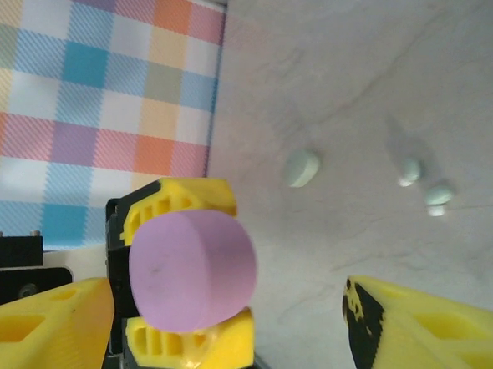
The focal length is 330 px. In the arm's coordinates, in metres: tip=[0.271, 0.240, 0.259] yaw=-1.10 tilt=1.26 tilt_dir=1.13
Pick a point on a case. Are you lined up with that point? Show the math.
Case: at (192, 270)
Spot straight below the gripper: right of the image
Error right in the image ≈ -0.012 m
Error up in the image ≈ 0.006 m
Image right, in the arm's axes = (cos(yaw), sin(yaw)) = (cos(-1.10), sin(-1.10)) = (0.454, -0.891)
Image up, in the arm's axes = (-sin(yaw), cos(yaw)) = (0.891, 0.454)
Move = error right × image right + error up × image up = -0.012 × (0.454, -0.891) + 0.006 × (0.891, 0.454) = (0.000, 0.013) m
Goal = tip + move = (0.271, 0.240) + (0.000, 0.013) = (0.271, 0.253) m
Length of the move = √(0.000² + 0.013²) = 0.013 m
Lined up (within 0.02 m)? 0.013 < 0.02, so yes
